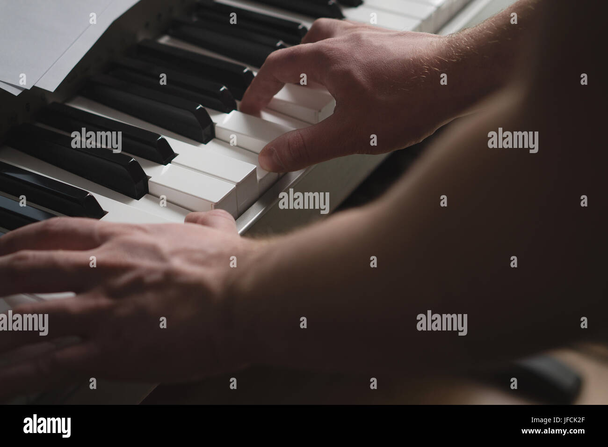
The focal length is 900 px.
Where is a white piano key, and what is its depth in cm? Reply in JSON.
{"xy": [194, 155], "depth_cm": 57.5}
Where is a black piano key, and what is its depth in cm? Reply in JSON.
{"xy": [81, 159], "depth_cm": 56.2}
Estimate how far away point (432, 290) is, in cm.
43.6
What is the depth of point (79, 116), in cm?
59.1
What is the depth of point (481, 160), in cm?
43.1
